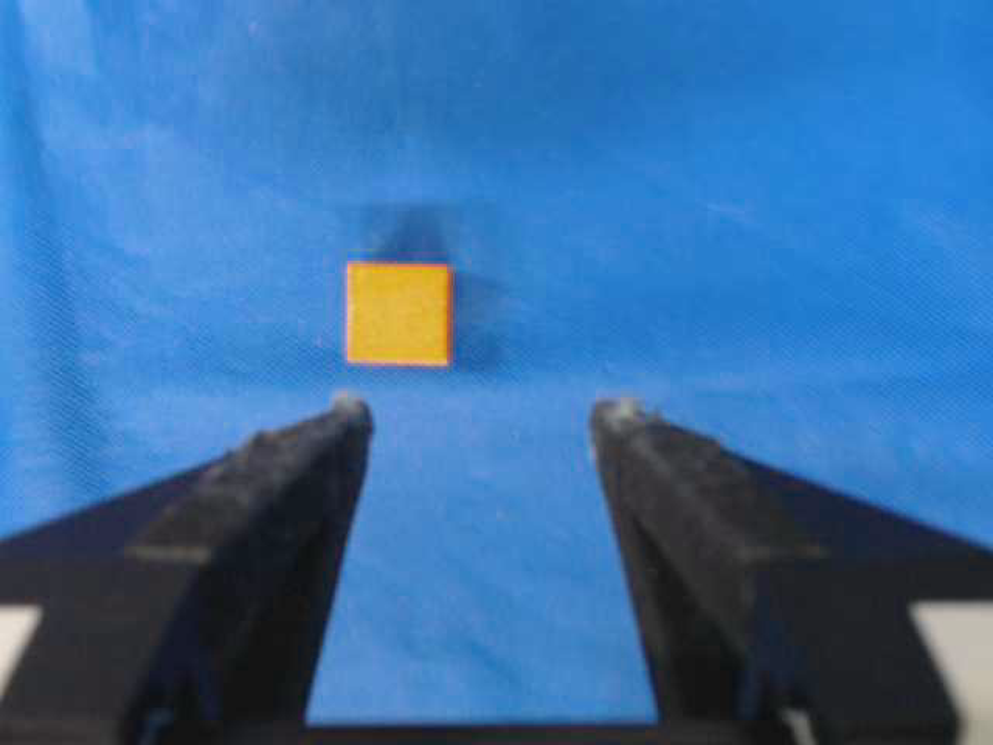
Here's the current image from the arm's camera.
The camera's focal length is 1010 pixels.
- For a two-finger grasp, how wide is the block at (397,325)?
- Roughly 2.6cm.
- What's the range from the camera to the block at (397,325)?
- 25.5cm.
